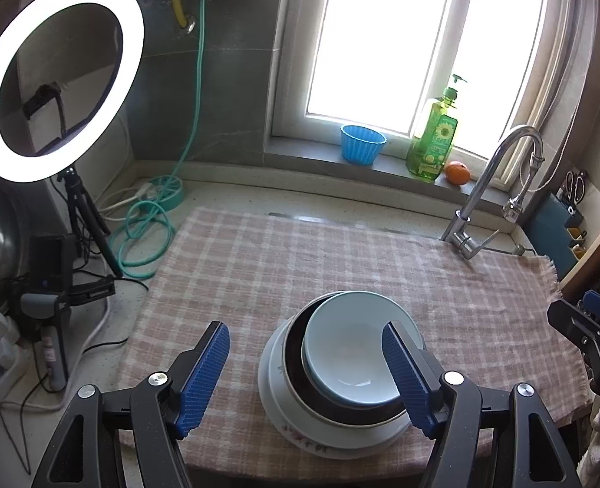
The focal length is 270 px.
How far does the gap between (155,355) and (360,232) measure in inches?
16.24

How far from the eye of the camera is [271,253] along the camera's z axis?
438 mm

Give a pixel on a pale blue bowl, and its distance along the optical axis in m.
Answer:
(350,348), 0.220 m

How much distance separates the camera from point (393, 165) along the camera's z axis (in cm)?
63.7

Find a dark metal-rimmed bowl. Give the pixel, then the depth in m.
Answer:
[296,357], 0.215 m

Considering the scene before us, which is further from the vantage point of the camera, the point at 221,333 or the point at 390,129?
the point at 390,129

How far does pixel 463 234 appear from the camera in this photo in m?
0.50

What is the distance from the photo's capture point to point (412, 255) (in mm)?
485

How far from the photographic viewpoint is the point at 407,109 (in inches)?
24.31

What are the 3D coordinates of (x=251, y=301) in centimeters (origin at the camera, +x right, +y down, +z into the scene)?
(-7.0, 8.1, 37.0)

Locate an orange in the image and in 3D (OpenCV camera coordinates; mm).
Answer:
[457,172], at (417, -194, 603)

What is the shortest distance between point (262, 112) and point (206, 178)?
216 mm

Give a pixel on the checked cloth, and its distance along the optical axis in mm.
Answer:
[294,266], 425 mm

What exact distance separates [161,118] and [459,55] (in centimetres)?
77.8

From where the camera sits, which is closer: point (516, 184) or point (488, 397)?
point (488, 397)

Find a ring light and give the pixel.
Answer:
(57, 79)

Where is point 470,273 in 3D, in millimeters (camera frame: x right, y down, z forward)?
(353, 59, 469)

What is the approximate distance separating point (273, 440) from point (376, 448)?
0.380ft

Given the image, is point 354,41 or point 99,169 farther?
point 354,41

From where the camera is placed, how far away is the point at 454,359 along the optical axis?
33.3 cm

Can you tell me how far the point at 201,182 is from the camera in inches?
24.31

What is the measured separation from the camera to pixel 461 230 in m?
0.50
